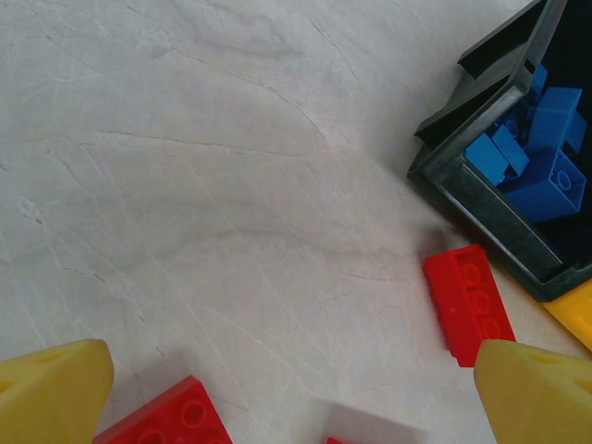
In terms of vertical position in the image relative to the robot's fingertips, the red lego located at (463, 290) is further up.
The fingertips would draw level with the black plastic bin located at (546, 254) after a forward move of 11.0 centimeters.
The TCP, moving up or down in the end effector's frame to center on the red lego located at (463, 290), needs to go 4.7 centimeters down.
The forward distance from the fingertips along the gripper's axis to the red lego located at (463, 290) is 9.2 centimeters.
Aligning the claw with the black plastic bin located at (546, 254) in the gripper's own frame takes 14.7 centimeters right and 3.5 centimeters down.
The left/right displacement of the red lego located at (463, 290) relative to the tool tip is 9.4 centimeters right.
